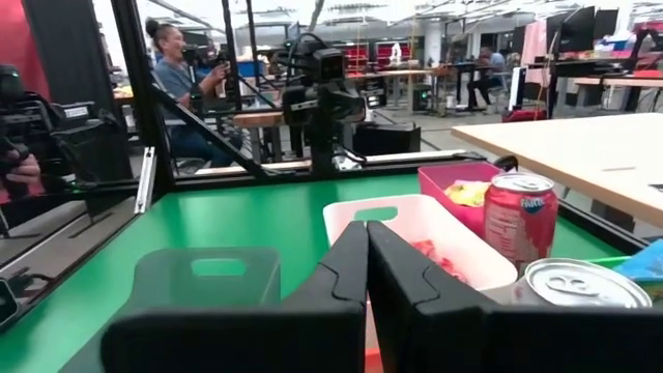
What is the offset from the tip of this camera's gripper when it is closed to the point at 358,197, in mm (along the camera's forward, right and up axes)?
(551, 46, -5)

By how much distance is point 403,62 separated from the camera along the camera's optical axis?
188.00 inches

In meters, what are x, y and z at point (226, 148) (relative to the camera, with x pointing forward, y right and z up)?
(0.732, -0.225, 0.080)

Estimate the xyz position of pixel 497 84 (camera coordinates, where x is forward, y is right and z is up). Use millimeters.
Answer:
(4704, 2360, 1420)

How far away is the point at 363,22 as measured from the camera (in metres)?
4.64

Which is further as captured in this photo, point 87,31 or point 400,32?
point 400,32

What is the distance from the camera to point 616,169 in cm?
63.8

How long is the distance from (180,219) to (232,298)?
329 mm

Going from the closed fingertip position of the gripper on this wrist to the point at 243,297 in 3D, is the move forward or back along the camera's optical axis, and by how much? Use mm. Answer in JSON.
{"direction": "forward", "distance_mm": 225}

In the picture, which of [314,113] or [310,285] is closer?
[310,285]

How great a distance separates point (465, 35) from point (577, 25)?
146.7 centimetres

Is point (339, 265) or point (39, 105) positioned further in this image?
point (39, 105)

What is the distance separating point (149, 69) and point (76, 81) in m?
2.53

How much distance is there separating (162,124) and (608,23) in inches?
180.03

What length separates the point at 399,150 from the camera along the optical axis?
2719 millimetres

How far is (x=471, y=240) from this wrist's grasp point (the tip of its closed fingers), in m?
0.25

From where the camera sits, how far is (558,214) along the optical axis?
527mm

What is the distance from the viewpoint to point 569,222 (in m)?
0.50

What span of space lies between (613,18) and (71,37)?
198.72 inches

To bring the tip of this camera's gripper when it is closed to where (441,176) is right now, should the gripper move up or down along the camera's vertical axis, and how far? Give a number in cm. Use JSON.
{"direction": "up", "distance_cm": 3.4}

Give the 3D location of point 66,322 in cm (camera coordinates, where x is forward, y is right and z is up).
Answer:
(36.1, -28.4, -14.9)

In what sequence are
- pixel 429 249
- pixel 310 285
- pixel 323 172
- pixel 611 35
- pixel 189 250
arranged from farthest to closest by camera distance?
pixel 611 35, pixel 323 172, pixel 429 249, pixel 189 250, pixel 310 285

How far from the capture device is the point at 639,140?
82.3cm

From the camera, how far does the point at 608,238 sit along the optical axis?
0.44 meters

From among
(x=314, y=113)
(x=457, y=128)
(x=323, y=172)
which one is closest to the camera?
(x=314, y=113)

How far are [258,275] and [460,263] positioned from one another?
20.5 cm

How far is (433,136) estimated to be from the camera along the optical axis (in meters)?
4.14
